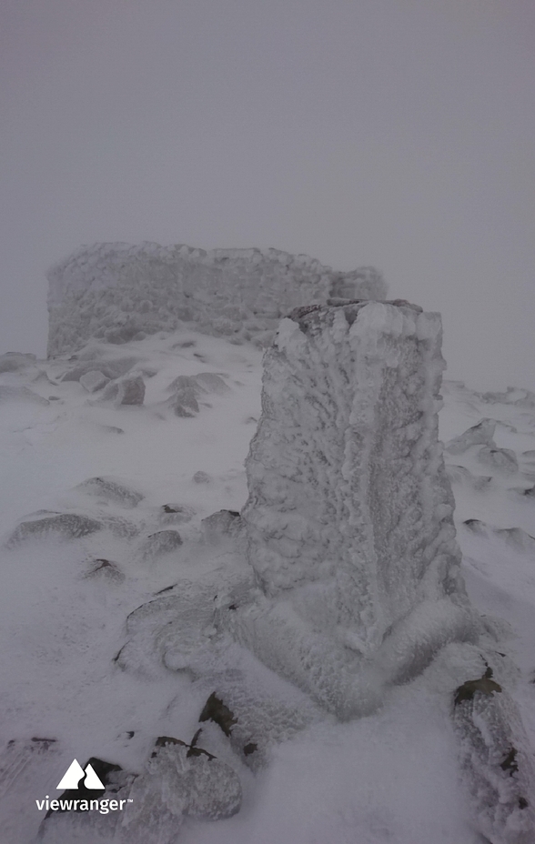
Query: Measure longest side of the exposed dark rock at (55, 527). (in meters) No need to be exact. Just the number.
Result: 0.38
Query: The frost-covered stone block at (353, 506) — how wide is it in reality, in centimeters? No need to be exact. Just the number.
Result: 66
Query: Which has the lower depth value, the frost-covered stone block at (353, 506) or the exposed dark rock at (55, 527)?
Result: frost-covered stone block
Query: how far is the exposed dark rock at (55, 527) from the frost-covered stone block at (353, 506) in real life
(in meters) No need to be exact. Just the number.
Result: 1.40
